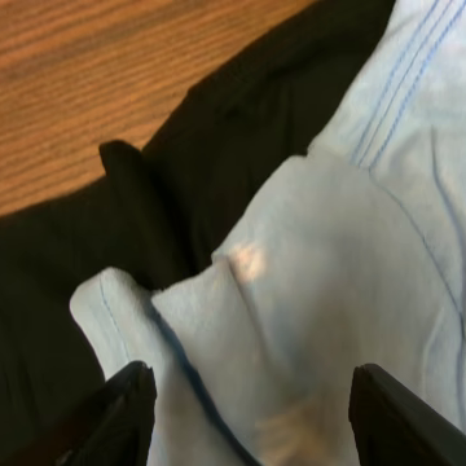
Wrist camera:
The separation between the fingertips and the black garment located at <144, 224> measures 2 inches.
